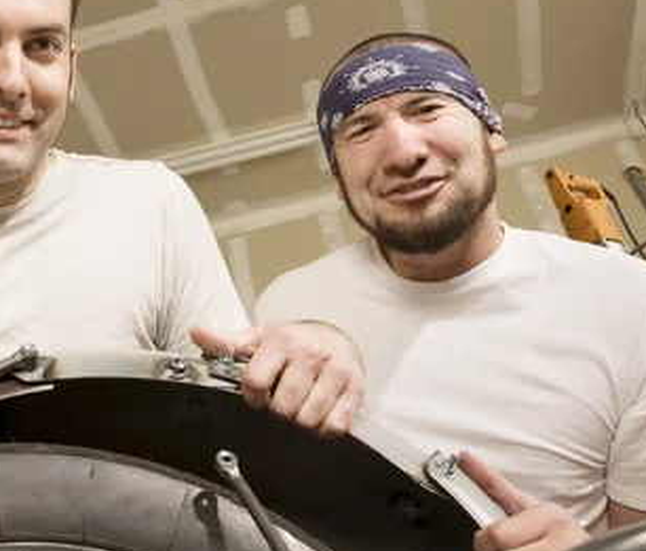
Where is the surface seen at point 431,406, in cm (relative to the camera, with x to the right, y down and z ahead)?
(12, 14, 94)

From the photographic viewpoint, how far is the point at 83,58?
241 centimetres

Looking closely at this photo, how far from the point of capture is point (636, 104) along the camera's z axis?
3.14 m

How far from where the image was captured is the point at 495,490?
567 millimetres

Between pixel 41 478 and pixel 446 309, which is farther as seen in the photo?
pixel 446 309

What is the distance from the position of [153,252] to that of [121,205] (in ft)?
0.27

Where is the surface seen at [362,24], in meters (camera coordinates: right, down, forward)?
(0.12, -0.78, 2.54)

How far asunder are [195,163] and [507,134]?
116cm

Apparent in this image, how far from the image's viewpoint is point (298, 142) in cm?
285

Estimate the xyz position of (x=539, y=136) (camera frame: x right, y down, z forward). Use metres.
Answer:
(0.79, -0.52, 3.15)

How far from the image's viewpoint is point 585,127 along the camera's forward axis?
3159 millimetres

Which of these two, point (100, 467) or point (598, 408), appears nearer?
point (100, 467)

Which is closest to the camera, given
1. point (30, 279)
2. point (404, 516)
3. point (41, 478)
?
point (41, 478)

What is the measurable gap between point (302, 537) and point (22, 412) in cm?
20

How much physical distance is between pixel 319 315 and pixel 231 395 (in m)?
0.56

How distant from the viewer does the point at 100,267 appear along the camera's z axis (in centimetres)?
89

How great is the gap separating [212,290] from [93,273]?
0.47ft

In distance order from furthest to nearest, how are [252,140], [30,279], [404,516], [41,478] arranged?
[252,140] > [30,279] > [404,516] > [41,478]

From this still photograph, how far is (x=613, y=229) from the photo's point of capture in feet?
7.30

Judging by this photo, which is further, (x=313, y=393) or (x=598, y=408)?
(x=598, y=408)

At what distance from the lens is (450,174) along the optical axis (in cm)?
110

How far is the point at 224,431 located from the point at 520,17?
2412 mm

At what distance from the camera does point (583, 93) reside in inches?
119
